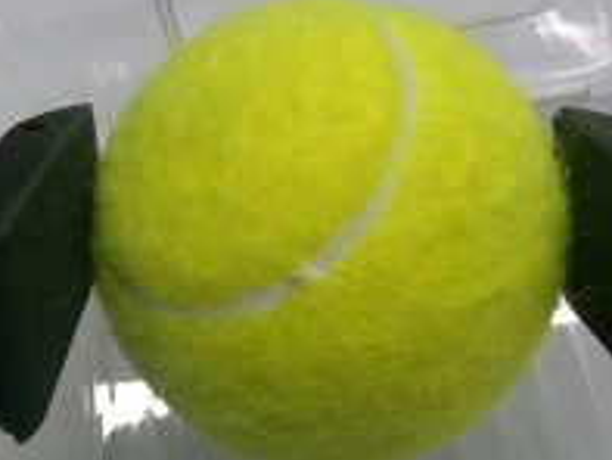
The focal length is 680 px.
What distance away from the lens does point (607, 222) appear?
9.4 cm

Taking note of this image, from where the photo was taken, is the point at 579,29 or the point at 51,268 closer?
the point at 51,268

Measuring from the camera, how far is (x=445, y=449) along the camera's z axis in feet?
0.49

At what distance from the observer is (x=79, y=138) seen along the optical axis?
97mm

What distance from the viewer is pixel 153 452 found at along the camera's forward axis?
0.15m

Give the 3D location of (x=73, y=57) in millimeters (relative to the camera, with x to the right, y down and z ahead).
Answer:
(-55, -40, 155)

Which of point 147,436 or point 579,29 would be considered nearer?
point 147,436

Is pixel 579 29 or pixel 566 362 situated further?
pixel 579 29

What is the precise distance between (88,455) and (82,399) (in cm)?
1.3

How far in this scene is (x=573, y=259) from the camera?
0.336 ft

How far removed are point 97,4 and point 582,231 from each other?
10.1 centimetres

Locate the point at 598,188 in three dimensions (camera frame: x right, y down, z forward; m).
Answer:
(0.041, -0.006, 0.095)

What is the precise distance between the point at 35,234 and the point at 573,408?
0.12 m

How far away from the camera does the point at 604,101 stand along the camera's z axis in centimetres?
18.5

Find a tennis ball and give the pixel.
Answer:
[327, 225]

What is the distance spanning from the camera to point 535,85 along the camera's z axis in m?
0.19

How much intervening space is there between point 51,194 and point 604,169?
0.07 m

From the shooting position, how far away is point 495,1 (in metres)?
0.19
